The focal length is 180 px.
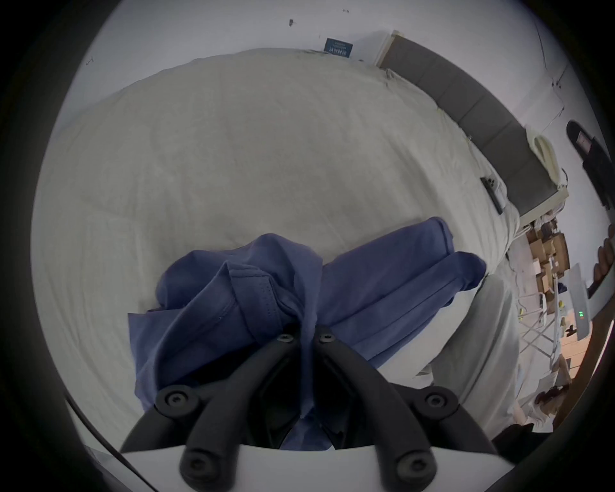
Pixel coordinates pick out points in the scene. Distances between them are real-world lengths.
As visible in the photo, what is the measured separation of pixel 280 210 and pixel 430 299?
8.04 inches

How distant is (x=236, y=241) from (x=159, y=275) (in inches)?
3.60

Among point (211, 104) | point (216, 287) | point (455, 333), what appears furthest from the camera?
point (455, 333)

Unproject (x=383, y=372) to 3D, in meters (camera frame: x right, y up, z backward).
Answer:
(0.092, -0.154, -0.175)

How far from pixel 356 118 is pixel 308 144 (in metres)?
0.169

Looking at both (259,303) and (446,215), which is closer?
(259,303)

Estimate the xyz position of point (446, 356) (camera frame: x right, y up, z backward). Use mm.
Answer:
(308, -247, -277)

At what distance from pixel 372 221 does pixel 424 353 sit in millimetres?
207

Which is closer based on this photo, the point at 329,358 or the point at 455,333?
the point at 329,358

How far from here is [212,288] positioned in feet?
0.360

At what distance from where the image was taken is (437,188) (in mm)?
308

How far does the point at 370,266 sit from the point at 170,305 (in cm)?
19.8

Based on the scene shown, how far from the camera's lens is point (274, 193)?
8.15 inches

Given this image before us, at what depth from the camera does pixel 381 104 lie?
388 mm

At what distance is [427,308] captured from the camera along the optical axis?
171mm

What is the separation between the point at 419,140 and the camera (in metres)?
0.361

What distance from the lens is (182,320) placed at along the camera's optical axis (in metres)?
0.093

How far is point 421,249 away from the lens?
20.3 centimetres

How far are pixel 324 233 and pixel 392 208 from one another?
0.403 ft

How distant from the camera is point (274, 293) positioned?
4.63 inches

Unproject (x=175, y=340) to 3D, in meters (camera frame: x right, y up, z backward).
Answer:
(-0.088, -0.062, -0.089)

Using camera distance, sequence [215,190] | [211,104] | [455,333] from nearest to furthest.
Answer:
[215,190] < [211,104] < [455,333]

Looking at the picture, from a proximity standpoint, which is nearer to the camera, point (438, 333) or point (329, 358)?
point (329, 358)
